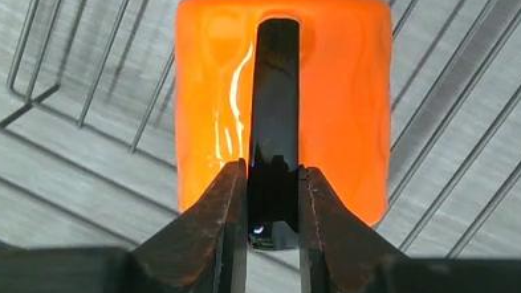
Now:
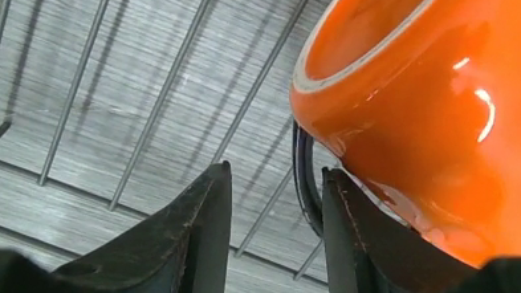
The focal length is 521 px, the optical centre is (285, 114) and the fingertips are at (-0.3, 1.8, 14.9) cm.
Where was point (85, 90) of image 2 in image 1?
[118, 57]
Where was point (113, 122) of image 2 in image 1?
[138, 85]
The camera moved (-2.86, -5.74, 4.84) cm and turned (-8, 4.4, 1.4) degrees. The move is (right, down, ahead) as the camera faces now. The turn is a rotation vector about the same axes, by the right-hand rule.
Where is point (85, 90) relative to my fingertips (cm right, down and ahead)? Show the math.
Match in image 1: (118, 57)
Lens distortion: small
With the camera's turn undone = (118, 57) rotated by (8, -4.4, -1.4) degrees = (65, -16)
Shift in y = -16 - 90 = -106 px
Pixels from centre = -16 - 114 = -130 px
Depth = (focal length * move down - pixels from centre * move ahead) / shift = (521 * (-5.74) - (-130) * 4.84) / (-106) = (-2990.54 - (-629.2)) / (-106) = -2361.34 / (-106) = 22.3 cm
Right of the camera = (x - centre x) * depth / focal length = (85 - 285) * 22.3 / 521 = -8.6 cm
Down from the camera = (y - centre y) * depth / focal length = (90 - 114) * 22.3 / 521 = -1.0 cm
From the fingertips = (right, down, depth) - fingertips = (-8.6, -1.0, 22.3) - (-0.3, 1.8, 14.9) = (-8.3, -2.8, 7.4) cm
Would closing now pinch that exact spot? no
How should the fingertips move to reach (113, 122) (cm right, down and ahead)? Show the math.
Match in image 1: (138, 85)
Lens distortion: small
With the camera's turn undone = (138, 85) rotated by (8, -4.4, -1.4) degrees = (89, 14)
Shift in y = 14 - 122 = -108 px
Pixels from centre = 14 - 114 = -100 px
Depth = (focal length * move down - pixels from centre * move ahead) / shift = (521 * (-5.74) - (-100) * 4.84) / (-108) = (-2990.54 - (-484)) / (-108) = -2506.54 / (-108) = 23.2 cm
Right of the camera = (x - centre x) * depth / focal length = (113 - 285) * 23.2 / 521 = -7.7 cm
Down from the camera = (y - centre y) * depth / focal length = (122 - 114) * 23.2 / 521 = 0.4 cm
From the fingertips = (right, down, depth) - fingertips = (-7.7, 0.4, 23.2) - (-0.3, 1.8, 14.9) = (-7.4, -1.4, 8.3) cm
Would closing now pinch that exact spot? no
